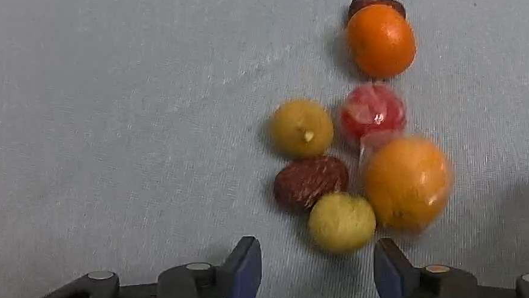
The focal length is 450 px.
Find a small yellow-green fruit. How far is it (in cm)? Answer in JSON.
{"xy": [340, 220], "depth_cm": 17.6}
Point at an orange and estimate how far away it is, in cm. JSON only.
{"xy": [381, 41], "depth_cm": 21.4}
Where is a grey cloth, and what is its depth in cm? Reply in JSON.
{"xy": [71, 116], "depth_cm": 20.8}
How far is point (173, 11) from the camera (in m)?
0.25
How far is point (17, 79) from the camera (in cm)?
21.6
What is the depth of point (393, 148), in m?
0.18
